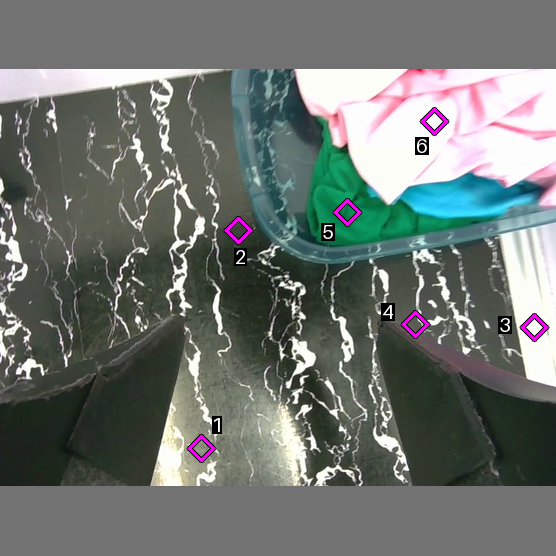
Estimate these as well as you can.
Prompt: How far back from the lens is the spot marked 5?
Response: 0.358 metres.

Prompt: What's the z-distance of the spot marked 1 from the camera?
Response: 0.388 metres.

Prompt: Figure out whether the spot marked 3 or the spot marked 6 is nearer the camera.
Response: The spot marked 6.

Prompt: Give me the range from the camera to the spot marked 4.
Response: 0.400 metres.

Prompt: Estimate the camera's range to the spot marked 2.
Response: 0.402 metres.

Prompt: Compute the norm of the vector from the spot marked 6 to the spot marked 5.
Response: 0.113 metres.

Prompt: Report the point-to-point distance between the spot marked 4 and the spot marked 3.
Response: 0.145 metres.

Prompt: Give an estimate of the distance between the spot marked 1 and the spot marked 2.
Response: 0.256 metres.

